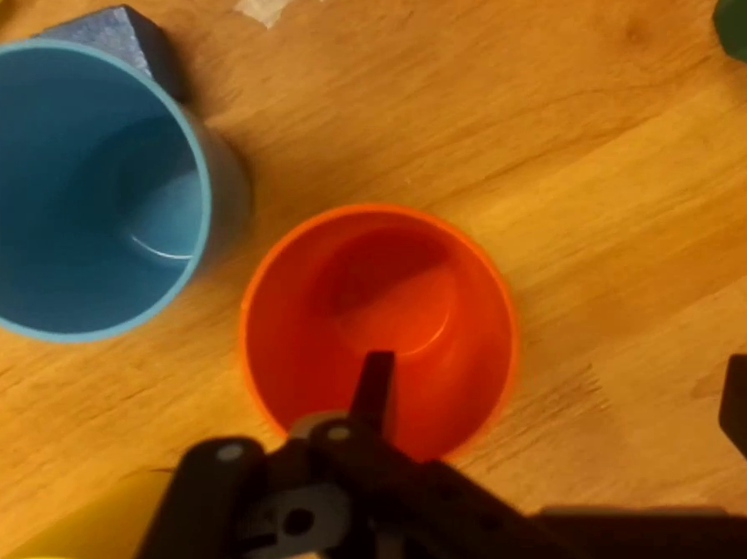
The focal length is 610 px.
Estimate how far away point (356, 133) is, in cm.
24.0
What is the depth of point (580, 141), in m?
0.24
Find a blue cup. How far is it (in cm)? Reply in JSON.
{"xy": [57, 191], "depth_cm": 21.0}
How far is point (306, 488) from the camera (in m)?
0.11
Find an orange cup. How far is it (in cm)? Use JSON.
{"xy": [387, 309], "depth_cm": 24.9}
